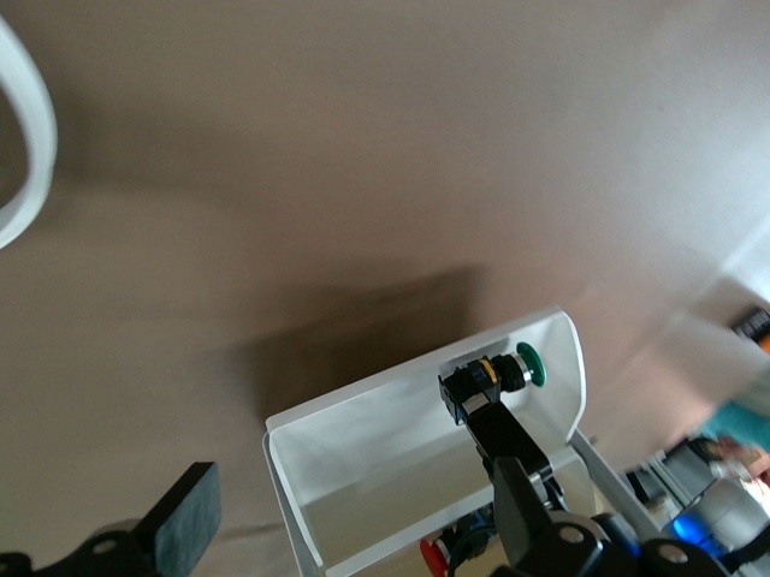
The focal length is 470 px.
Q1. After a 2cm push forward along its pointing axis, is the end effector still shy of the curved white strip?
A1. yes

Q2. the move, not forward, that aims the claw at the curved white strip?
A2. left: 15.2cm; up: 15.1cm

